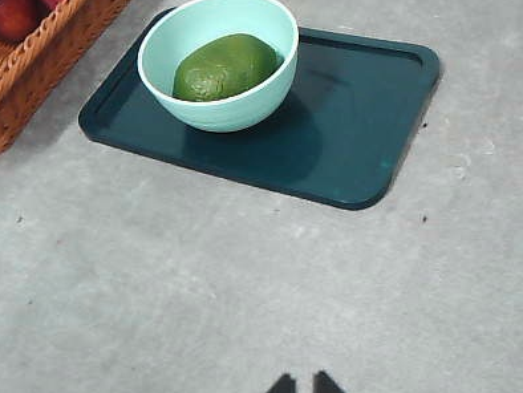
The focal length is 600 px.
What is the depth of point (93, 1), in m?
0.527
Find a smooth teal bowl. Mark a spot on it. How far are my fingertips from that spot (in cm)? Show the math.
Where the fingertips would meet: at (306, 392), depth: about 12.3 cm
Smooth teal bowl: at (213, 17), depth: about 47.3 cm
Forward = object depth - fingertip depth = 47.3 - 12.3 = 35.0 cm
Right of the fingertips: about -7.0 cm
Down from the fingertips: about -21.2 cm
Straight-line distance = sqrt(forward^2 + right^2 + down^2) = sqrt(35.0^2 + (-7.0)^2 + (-21.2)^2) = 41.5 cm
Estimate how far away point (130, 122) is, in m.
0.491
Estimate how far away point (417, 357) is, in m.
0.352
